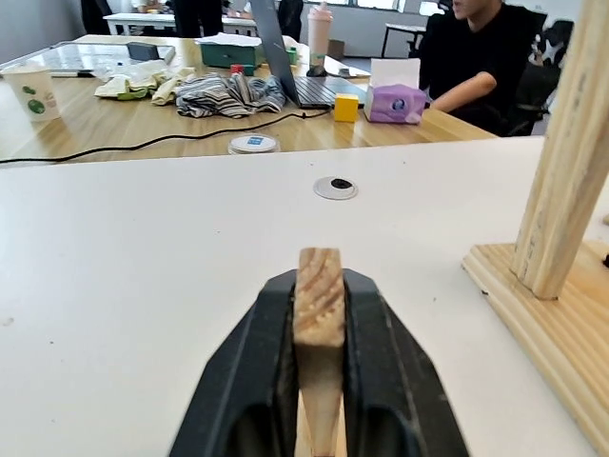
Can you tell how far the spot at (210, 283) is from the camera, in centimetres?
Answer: roughly 23.2 centimetres
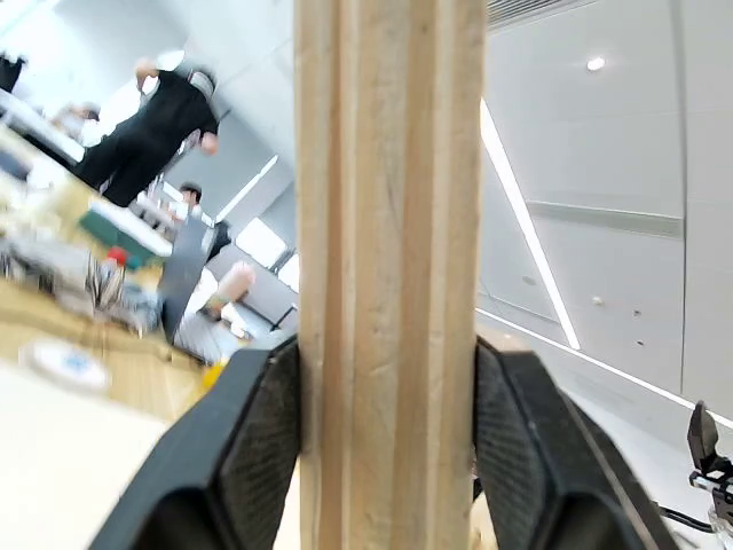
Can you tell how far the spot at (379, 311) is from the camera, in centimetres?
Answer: roughly 7.6 centimetres
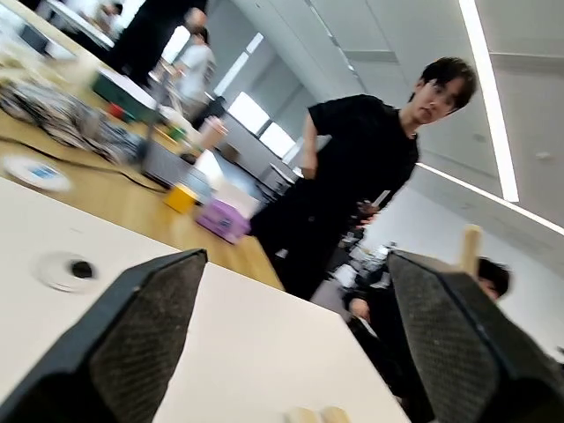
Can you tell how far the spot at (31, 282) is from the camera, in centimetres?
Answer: roughly 25.2 centimetres
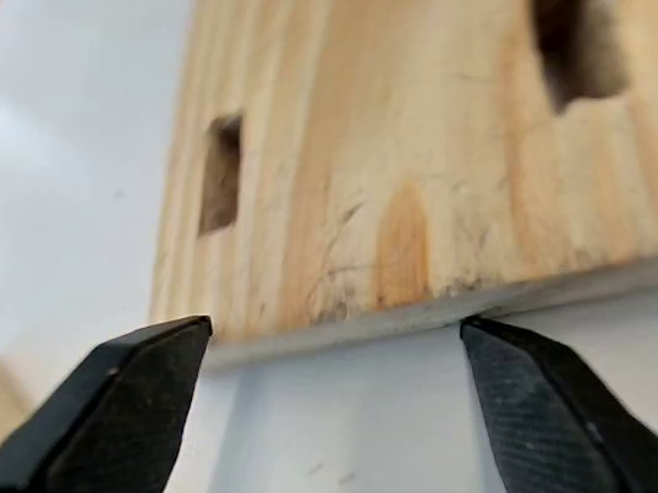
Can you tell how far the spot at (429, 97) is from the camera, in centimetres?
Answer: roughly 9.2 centimetres
